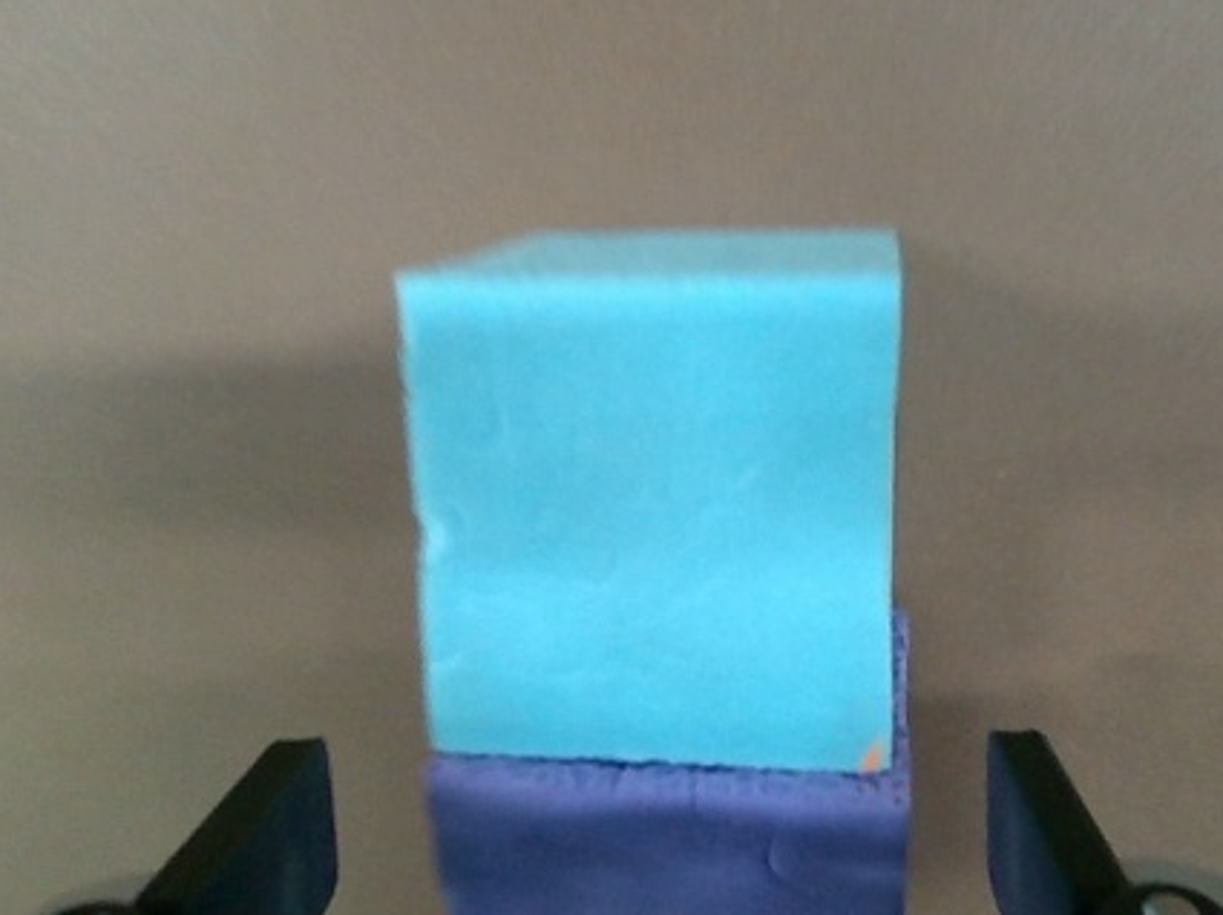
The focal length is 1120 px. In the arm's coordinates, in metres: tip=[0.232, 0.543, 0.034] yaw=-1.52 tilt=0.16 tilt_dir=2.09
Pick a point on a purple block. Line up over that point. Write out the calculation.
Purple block: pixel (625, 899)
Where the gripper would land: (664, 749)
Gap right in the picture ≈ 0.001 m
Gap up in the picture ≈ -0.004 m
Picture right, in the arm's axes = (cos(yaw), sin(yaw)) = (cos(-1.52), sin(-1.52)) = (0.051, -0.999)
Picture up, in the arm's axes = (-sin(yaw), cos(yaw)) = (0.999, 0.051)
Move = gap right × picture right + gap up × picture up = 0.001 × (0.051, -0.999) + (-0.004) × (0.999, 0.051) = (-0.004, -0.001) m
Goal = tip + move = (0.232, 0.543) + (-0.004, -0.001) = (0.228, 0.542) m
Distance to move = √((-0.004)² + (-0.001)²) = 0.004 m
Already lined up (within 0.02 m)? 0.004 < 0.02, so yes
